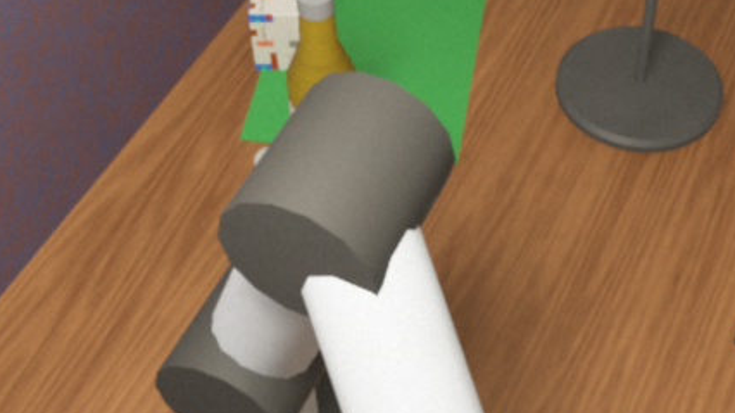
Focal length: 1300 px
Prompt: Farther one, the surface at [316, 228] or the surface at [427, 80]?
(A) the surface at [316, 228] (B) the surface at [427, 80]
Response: B

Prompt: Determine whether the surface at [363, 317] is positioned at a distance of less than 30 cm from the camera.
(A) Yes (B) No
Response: B

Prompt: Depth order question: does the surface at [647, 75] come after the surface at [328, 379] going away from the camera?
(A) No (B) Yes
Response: B

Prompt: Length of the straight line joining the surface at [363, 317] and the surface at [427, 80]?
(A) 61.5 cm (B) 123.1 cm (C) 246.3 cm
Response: A

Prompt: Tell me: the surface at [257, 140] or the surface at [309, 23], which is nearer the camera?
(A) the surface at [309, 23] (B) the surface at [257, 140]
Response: A

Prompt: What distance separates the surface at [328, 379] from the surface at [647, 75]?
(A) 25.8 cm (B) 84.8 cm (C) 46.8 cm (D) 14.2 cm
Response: C

